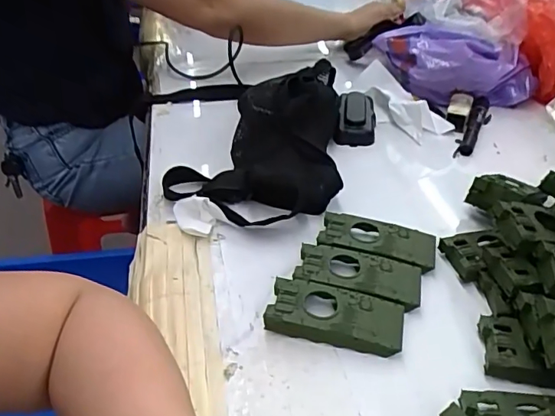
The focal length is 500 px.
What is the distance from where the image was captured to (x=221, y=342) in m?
0.385

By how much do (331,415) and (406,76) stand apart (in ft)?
1.607

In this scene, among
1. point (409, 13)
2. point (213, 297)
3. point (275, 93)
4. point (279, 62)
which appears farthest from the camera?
point (279, 62)

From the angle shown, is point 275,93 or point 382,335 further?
point 275,93

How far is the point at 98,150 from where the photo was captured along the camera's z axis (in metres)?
0.883

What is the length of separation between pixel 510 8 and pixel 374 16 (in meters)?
0.223

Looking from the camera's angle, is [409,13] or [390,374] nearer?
[390,374]

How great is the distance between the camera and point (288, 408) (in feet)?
1.127

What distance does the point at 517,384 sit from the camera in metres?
0.353

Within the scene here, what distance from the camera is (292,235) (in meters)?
0.482

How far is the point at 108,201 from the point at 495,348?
0.753 meters

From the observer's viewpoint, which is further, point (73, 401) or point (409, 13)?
point (409, 13)

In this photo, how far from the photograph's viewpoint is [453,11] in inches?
25.88

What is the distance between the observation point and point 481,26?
0.644 metres

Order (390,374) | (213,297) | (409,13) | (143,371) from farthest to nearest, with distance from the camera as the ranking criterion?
(409,13) > (213,297) > (390,374) > (143,371)

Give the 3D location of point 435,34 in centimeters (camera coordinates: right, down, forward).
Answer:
(20.7, -22.8, 65.7)

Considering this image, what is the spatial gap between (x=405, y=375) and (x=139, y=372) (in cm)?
19.6

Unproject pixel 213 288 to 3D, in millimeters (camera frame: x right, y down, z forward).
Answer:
(-55, 69, 430)

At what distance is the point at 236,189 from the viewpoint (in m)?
0.506

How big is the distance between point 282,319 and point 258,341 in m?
0.027

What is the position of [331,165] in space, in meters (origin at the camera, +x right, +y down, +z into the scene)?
(0.054, -0.043, 0.502)

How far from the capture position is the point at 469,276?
428mm

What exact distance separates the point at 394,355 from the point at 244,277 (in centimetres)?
14.2
